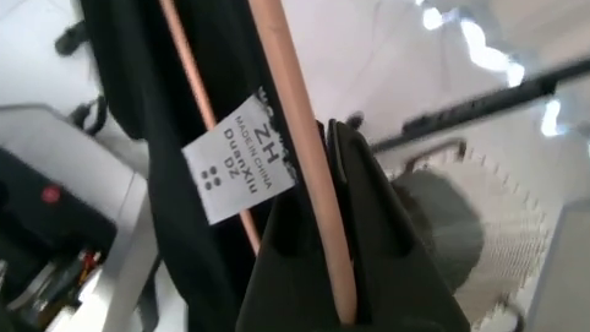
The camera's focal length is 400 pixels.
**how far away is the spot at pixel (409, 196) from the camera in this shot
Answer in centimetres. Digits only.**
107.4

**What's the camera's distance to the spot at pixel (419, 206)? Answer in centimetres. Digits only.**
107.6

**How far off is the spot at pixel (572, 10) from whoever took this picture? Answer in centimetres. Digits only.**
114.3

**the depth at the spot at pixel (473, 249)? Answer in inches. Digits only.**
38.1

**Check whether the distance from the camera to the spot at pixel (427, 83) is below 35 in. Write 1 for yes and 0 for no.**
0

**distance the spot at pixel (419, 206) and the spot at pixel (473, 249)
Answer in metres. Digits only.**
0.172

